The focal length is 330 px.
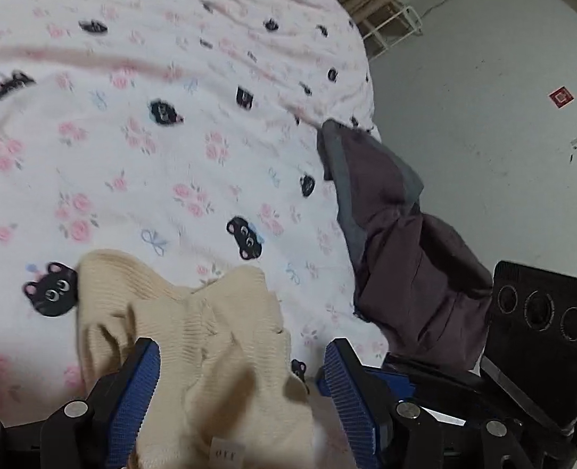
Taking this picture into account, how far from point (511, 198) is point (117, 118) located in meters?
1.505

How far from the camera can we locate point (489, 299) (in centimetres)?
39.7

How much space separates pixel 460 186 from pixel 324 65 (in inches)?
41.33

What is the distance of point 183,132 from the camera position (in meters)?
0.244

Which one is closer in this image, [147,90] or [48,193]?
[48,193]

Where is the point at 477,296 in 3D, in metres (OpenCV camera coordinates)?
(0.270, 0.079, 0.399)

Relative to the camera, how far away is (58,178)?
0.151 m

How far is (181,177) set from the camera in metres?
0.224

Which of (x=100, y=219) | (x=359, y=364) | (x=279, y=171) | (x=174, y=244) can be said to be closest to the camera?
(x=359, y=364)

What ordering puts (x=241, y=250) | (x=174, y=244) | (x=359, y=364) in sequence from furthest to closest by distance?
(x=241, y=250), (x=174, y=244), (x=359, y=364)

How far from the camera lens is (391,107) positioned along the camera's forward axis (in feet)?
5.549

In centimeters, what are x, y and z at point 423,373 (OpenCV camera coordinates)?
(8.1, 7.8, 16.6)

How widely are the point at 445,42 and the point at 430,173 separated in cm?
83.6

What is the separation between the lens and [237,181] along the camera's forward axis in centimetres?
26.8

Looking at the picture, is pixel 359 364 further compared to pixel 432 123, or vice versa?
pixel 432 123

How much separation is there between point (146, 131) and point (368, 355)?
29.4 centimetres

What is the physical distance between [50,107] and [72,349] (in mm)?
153

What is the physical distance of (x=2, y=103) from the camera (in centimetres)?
12.8

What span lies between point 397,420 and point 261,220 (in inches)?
8.62

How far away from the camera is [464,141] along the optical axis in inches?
54.55

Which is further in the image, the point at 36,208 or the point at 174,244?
the point at 174,244

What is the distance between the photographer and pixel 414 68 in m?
1.619

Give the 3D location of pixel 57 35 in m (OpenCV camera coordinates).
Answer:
(-0.170, -0.164, 0.172)
